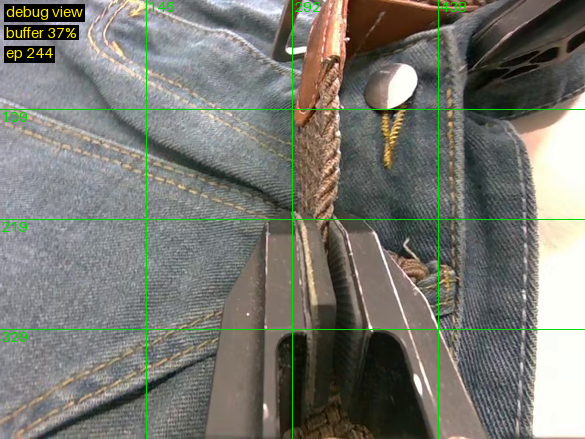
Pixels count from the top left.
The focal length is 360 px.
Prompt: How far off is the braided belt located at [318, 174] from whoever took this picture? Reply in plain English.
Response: I'd estimate 86 millimeters.

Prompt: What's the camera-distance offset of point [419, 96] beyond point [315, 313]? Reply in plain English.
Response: By about 48 millimeters.

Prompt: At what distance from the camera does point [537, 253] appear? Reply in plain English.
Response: About 95 millimeters.

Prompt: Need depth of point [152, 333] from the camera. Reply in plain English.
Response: It's roughly 95 millimeters from the lens.

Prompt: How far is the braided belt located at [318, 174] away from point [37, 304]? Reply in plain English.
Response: Close to 87 millimeters.

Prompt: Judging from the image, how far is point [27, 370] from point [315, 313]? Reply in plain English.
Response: Estimated: 82 millimeters.

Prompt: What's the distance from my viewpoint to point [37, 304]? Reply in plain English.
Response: 101 millimeters or so.

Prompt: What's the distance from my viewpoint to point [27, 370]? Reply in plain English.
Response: About 91 millimeters from the camera.

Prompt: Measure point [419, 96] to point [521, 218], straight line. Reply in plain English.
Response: Approximately 45 millimeters.

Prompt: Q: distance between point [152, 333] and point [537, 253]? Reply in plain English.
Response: Approximately 105 millimeters.

